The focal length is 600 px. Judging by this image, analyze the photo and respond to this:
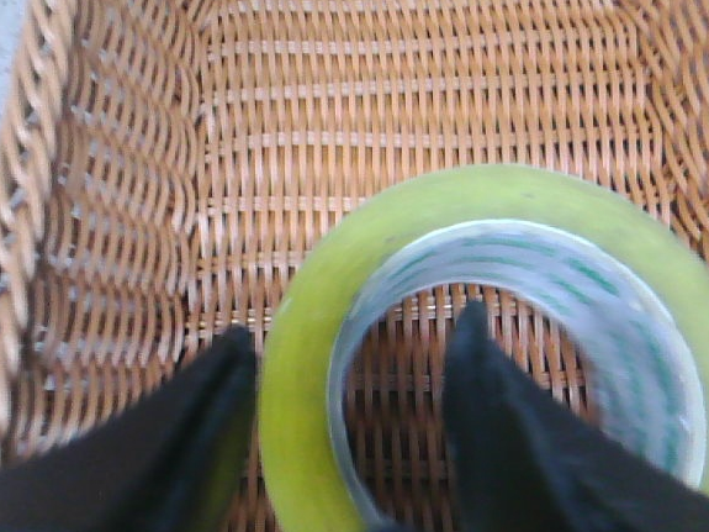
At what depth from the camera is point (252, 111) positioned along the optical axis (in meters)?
0.23

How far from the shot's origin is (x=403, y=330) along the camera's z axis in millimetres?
200

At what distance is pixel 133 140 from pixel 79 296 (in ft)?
0.18

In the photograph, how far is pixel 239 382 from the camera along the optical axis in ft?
0.35

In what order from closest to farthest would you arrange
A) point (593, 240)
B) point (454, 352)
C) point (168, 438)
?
point (168, 438) < point (454, 352) < point (593, 240)

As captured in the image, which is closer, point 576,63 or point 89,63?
point 89,63

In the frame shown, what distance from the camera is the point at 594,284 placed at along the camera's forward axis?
6.18 inches

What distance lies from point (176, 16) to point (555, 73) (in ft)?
0.48

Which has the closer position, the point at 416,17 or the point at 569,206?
the point at 569,206

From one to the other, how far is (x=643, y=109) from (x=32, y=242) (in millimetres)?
209

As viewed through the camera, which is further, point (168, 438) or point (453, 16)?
point (453, 16)

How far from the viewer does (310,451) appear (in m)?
0.14

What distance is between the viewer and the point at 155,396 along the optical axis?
9.3 centimetres

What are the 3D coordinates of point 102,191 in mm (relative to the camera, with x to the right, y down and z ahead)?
(-72, -21, 175)

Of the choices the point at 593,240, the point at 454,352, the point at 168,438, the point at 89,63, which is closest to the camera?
the point at 168,438

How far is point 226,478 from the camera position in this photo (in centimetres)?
10.4

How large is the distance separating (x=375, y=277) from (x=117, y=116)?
98 millimetres

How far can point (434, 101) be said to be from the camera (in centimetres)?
23.0

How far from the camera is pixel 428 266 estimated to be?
16.1 cm

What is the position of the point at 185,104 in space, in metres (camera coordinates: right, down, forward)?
(-0.061, -0.058, 0.217)

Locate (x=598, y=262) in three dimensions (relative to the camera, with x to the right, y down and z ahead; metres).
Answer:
(0.061, -0.001, 0.150)

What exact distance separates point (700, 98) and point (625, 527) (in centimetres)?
19.0

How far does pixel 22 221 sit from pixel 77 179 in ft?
0.07
